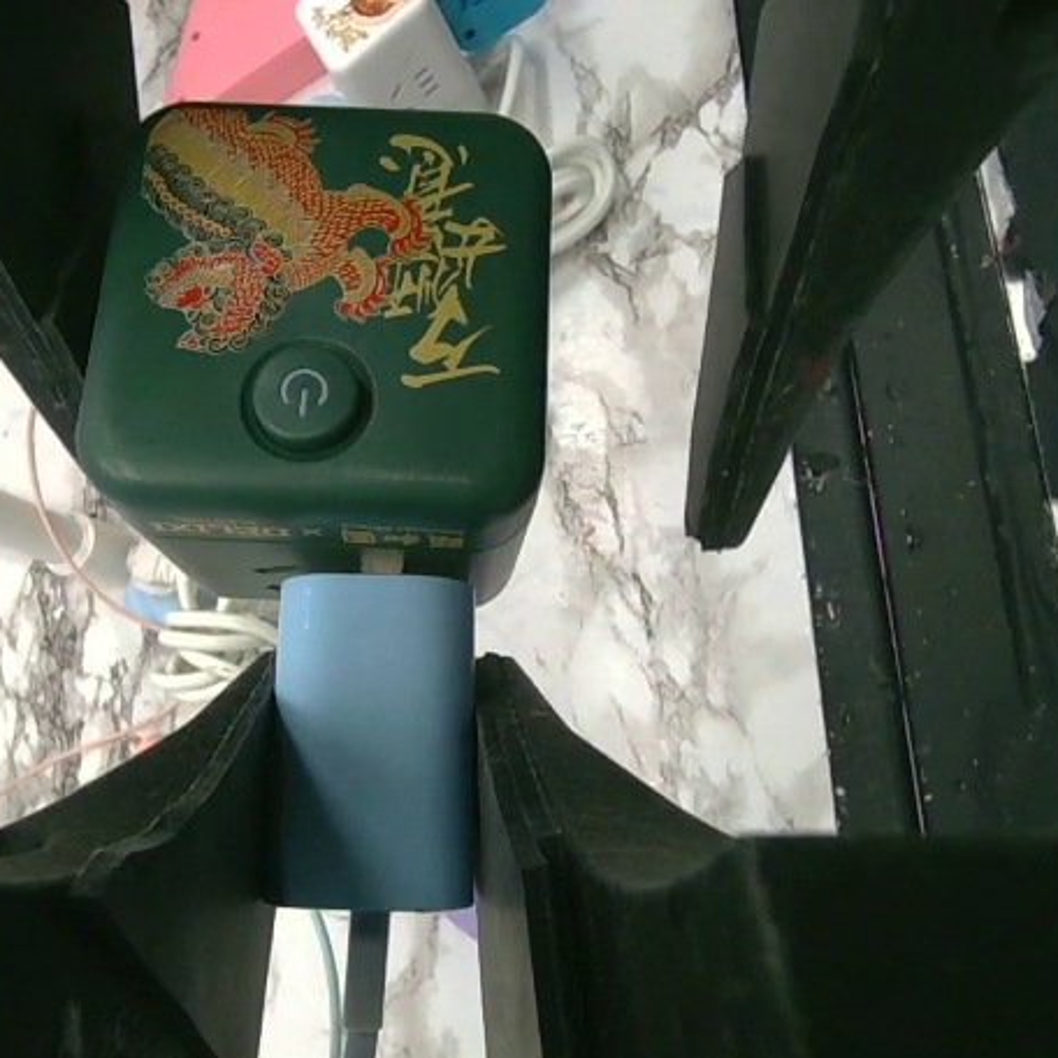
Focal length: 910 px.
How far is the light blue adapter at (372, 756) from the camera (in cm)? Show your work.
True span ≈ 4.1 cm
Endpoints: (372, 576), (372, 910)
Span in pixels = 910 - 576 = 334 px
Distance from the camera = focal length · true span / span in pixels = 910 · 4.1 / 334 = 11.2 cm
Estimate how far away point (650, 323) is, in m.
0.428
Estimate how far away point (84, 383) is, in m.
0.110
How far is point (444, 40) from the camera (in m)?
0.425
